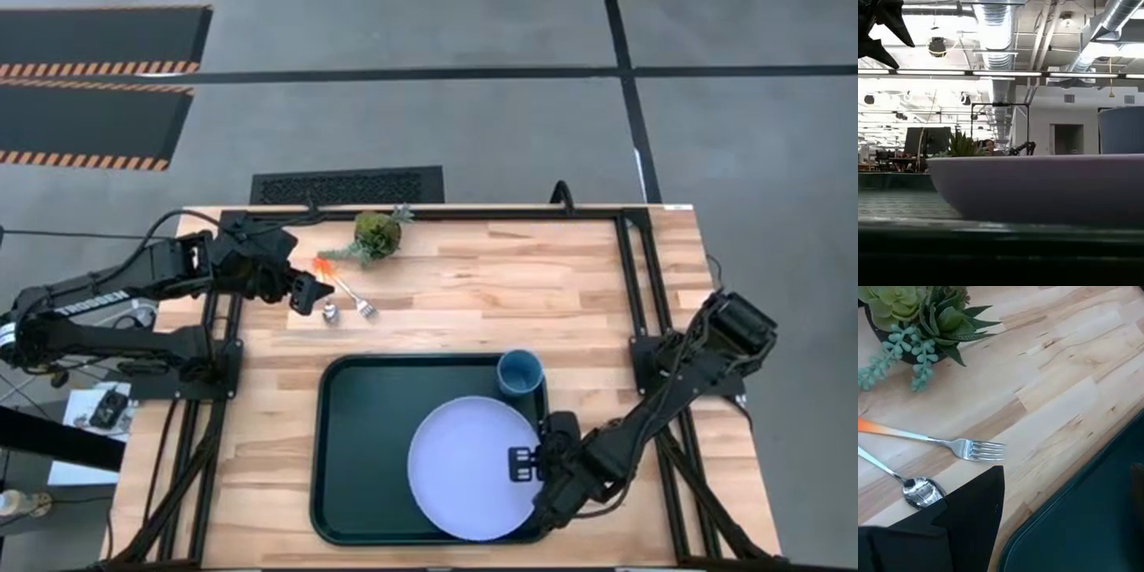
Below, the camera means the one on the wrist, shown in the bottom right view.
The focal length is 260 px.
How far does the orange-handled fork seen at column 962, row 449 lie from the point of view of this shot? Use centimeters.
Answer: Around 33.3cm
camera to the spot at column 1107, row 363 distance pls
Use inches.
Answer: Around 18.4in
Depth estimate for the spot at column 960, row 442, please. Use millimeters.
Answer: Around 334mm
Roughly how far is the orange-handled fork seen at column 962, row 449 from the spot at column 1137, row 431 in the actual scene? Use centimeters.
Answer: Around 31.3cm
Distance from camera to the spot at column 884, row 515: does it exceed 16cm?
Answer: Yes
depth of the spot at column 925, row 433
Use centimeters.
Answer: Around 32.8cm
